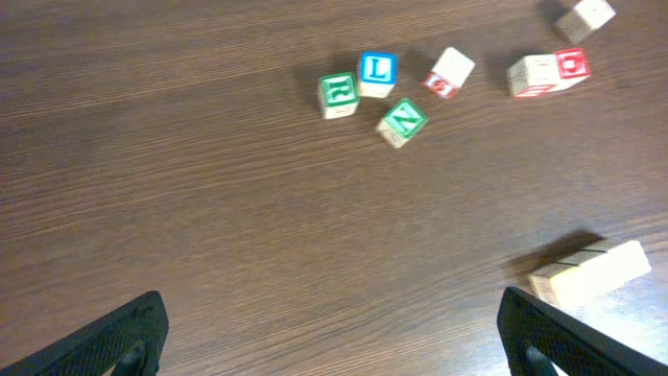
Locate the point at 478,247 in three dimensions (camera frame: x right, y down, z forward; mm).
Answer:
(139, 56, 327)

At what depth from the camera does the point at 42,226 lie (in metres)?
0.30

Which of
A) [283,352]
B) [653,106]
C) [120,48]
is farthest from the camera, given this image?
[653,106]

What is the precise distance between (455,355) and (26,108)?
0.46 meters

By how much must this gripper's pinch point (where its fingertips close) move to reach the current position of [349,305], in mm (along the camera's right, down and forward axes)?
(14, 73, 214)

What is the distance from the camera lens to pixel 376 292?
0.31m

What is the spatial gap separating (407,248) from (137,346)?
0.27 m

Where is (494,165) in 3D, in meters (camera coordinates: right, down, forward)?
(0.161, -0.023, 0.340)

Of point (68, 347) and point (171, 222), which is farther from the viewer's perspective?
point (171, 222)

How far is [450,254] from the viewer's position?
32.3 cm

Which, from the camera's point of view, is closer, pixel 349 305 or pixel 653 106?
pixel 349 305

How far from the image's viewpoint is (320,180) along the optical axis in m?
0.32

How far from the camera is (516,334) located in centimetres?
8.7

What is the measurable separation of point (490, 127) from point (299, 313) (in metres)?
0.26

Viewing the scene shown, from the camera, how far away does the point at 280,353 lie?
298mm

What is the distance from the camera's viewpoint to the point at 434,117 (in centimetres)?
34.3

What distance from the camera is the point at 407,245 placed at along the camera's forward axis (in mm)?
321

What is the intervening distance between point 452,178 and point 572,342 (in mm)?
279

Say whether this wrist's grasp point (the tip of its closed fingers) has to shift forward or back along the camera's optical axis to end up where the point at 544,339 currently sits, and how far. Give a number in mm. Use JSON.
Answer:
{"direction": "back", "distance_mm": 20}

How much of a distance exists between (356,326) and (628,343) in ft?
0.88

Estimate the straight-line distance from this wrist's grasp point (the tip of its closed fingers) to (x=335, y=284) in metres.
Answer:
0.22

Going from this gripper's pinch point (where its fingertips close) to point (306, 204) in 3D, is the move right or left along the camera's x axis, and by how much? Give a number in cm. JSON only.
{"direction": "left", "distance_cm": 2.6}

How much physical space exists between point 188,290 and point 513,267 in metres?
0.30

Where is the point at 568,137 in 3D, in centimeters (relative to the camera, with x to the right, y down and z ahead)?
(24.5, -5.4, 35.2)

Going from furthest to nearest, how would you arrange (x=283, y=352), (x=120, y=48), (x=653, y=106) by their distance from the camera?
1. (x=653, y=106)
2. (x=120, y=48)
3. (x=283, y=352)

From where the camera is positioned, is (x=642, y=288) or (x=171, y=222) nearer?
(x=171, y=222)

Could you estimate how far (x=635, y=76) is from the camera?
0.37 metres
